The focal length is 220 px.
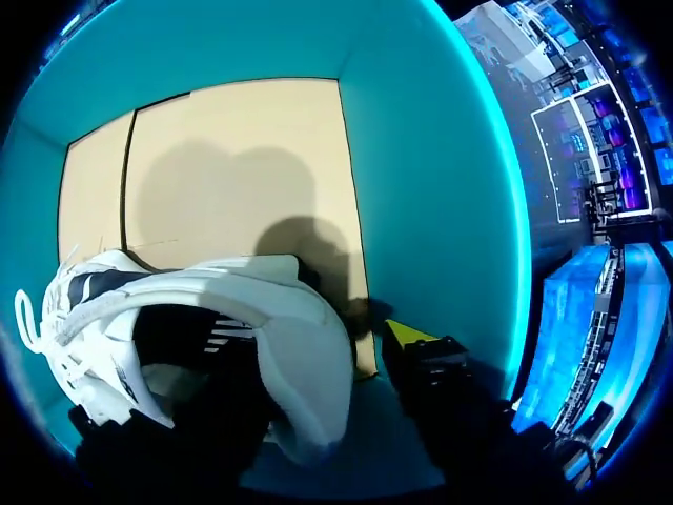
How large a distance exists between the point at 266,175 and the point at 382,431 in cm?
20.1

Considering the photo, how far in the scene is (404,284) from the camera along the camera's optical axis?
0.124 meters

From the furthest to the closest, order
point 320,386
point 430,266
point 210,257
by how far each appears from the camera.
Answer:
point 210,257, point 430,266, point 320,386

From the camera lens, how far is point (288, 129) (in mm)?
165

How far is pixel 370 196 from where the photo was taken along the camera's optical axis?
15.2 centimetres

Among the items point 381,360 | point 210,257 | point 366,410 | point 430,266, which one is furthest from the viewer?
point 381,360

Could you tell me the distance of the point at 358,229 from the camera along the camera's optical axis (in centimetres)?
18.0

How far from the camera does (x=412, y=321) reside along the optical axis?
0.389 ft

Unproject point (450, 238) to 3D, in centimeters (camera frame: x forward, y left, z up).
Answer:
(8.2, -4.4, 0.2)

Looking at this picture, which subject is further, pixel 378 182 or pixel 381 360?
pixel 381 360

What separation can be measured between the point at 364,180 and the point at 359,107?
5.7 centimetres

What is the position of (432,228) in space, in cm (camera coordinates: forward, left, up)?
(9.4, -4.1, 0.6)

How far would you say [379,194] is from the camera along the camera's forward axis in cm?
14.0

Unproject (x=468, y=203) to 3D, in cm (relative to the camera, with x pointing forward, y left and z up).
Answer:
(7.0, -4.6, 1.4)

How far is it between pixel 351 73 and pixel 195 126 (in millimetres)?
140

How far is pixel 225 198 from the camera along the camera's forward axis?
15.2cm

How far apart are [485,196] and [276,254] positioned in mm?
141

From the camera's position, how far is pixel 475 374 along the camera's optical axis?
67mm

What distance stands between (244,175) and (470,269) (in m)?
0.161

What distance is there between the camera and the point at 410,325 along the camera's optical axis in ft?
0.397

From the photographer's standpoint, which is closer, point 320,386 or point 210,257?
point 320,386

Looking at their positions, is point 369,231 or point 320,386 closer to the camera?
point 320,386

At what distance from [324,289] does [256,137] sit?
13.5 centimetres
